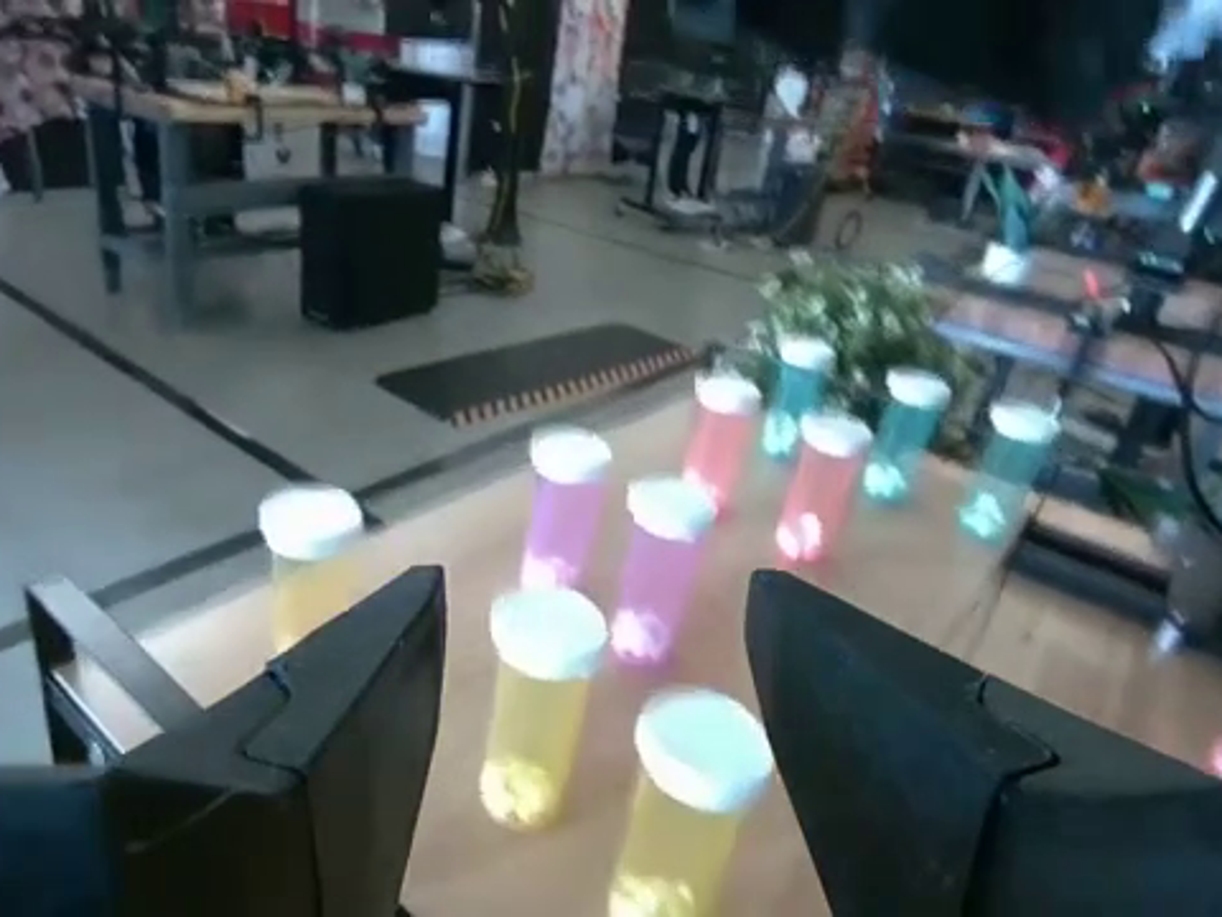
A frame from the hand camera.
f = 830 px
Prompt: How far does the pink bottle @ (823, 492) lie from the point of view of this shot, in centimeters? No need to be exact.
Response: Close to 34cm.

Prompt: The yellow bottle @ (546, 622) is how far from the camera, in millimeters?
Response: About 192mm.

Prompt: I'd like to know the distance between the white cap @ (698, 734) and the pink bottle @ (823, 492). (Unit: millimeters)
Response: I get 191mm.

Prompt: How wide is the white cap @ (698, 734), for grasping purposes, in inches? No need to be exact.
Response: It measures about 1in.

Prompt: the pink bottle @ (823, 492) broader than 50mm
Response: No

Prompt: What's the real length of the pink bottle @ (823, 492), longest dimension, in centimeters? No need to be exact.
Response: It's 7cm long.

